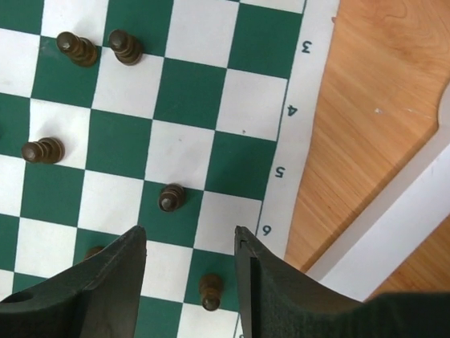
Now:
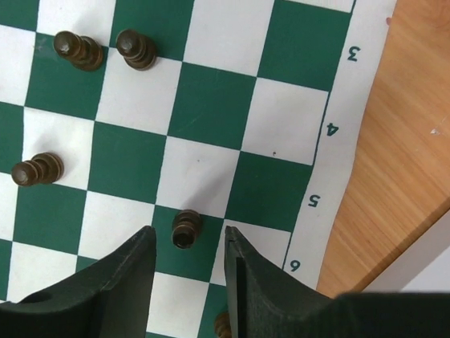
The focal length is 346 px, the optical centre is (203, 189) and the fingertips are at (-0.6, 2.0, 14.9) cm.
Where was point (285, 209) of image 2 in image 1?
[256, 180]
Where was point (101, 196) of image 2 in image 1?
[97, 174]
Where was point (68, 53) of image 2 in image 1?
[69, 49]
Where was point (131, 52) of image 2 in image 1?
[120, 48]
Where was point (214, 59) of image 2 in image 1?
[191, 54]
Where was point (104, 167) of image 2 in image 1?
[100, 148]
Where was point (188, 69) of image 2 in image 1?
[169, 63]
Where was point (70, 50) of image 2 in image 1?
[71, 47]
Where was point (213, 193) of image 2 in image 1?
[194, 168]
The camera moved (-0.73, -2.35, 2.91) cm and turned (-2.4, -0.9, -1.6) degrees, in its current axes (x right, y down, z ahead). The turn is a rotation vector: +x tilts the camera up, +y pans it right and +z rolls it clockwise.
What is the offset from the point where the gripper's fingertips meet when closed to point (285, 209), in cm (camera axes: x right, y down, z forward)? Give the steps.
In image 1: (256, 180)
Lens distortion: small
Corrected for the turn = (256, 180) rotated by (2.4, 0.9, 1.6) degrees = (262, 167)
Shift in y = 167 - 209 = -42 px
Pixels from centre = 167 - 189 = -22 px
Depth = (focal length * move down - pixels from centre * move ahead) / shift = (346 * (-2.35) - (-22) * 2.91) / (-42) = (-813.1 - (-64.02)) / (-42) = -749.08 / (-42) = 17.8 cm
Right of the camera = (x - centre x) * depth / focal length = (285 - 203) * 17.8 / 346 = 4.2 cm
Down from the camera = (y - centre y) * depth / focal length = (209 - 189) * 17.8 / 346 = 1.0 cm
From the fingertips = (right, down, depth) - fingertips = (4.2, 1.0, 17.8) - (-0.6, 2.0, 14.9) = (4.8, -1.0, 2.9) cm
Between the fingers? no
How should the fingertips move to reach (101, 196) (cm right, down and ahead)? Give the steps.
In image 1: (97, 174)
Lens distortion: small
Corrected for the turn = (97, 174) rotated by (2.4, 0.9, 1.6) degrees = (103, 157)
Shift in y = 157 - 196 = -39 px
Pixels from centre = 157 - 189 = -32 px
Depth = (focal length * move down - pixels from centre * move ahead) / shift = (346 * (-2.35) - (-32) * 2.91) / (-39) = (-813.1 - (-93.12)) / (-39) = -719.98 / (-39) = 18.5 cm
Right of the camera = (x - centre x) * depth / focal length = (101 - 203) * 18.5 / 346 = -5.5 cm
Down from the camera = (y - centre y) * depth / focal length = (196 - 189) * 18.5 / 346 = 0.4 cm
From the fingertips = (right, down, depth) - fingertips = (-5.5, 0.4, 18.5) - (-0.6, 2.0, 14.9) = (-4.9, -1.6, 3.6) cm
Between the fingers? no
